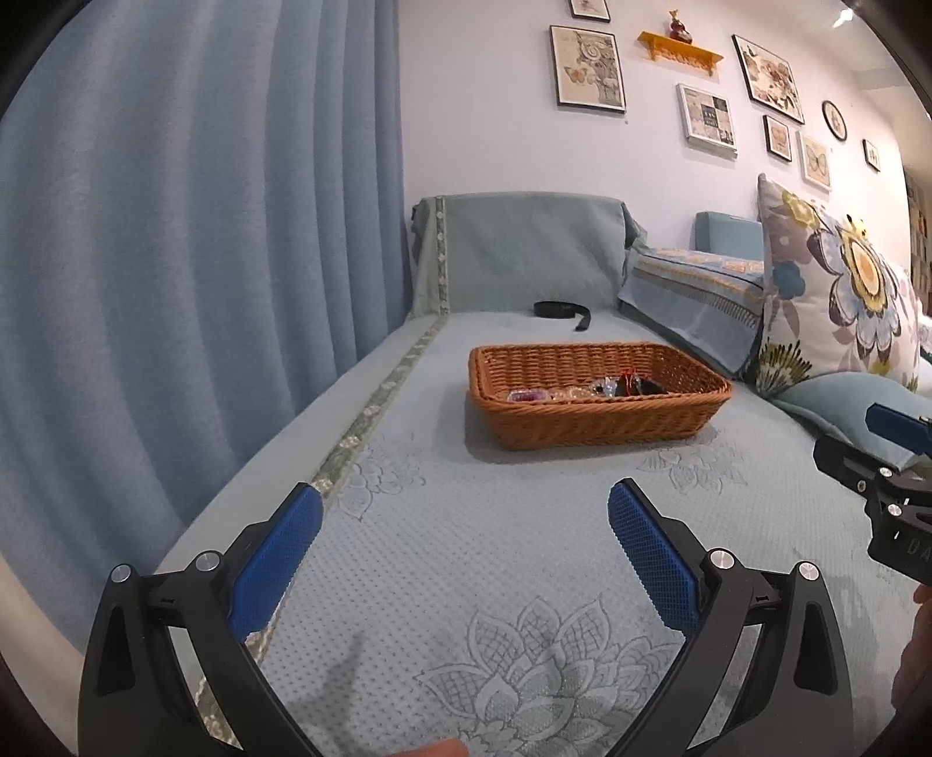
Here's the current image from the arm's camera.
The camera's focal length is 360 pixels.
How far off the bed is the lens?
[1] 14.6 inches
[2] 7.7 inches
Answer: [2] 7.7 inches
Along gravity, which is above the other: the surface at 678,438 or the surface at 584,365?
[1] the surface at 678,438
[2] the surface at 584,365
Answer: [2] the surface at 584,365
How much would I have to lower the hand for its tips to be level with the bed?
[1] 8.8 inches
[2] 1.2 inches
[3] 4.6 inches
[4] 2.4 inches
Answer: [3] 4.6 inches
